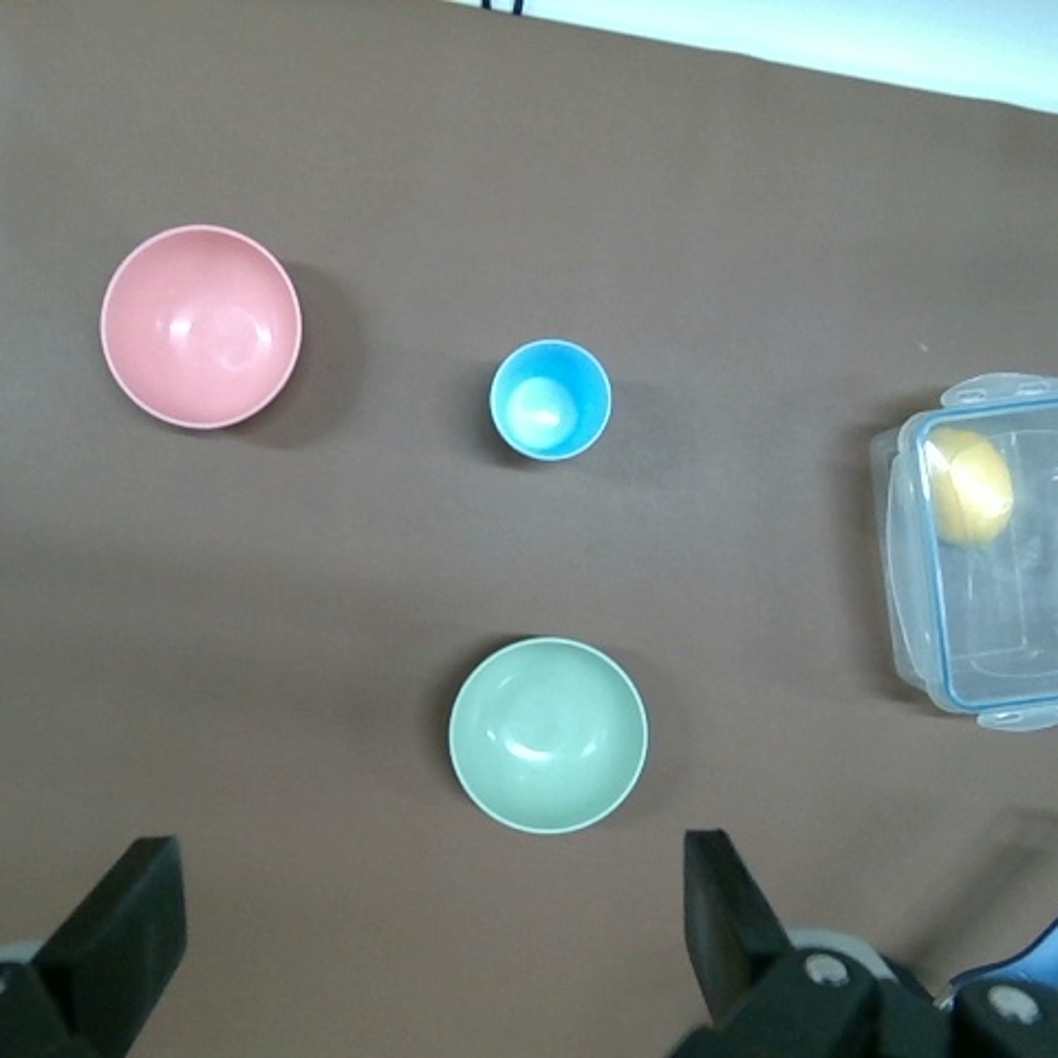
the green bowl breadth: 5.6 inches
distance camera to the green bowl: 24.5 inches
